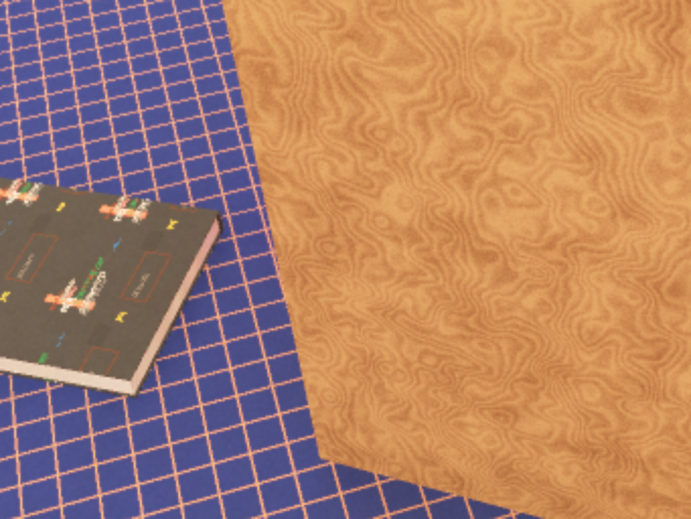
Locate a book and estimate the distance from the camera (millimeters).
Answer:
[31,280], 832 millimeters

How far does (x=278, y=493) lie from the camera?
0.73 m

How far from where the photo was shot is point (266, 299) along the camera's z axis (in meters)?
0.82

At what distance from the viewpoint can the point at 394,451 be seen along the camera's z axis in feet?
2.33

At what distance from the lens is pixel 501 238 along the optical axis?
0.56 m

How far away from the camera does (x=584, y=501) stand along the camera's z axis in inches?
26.69
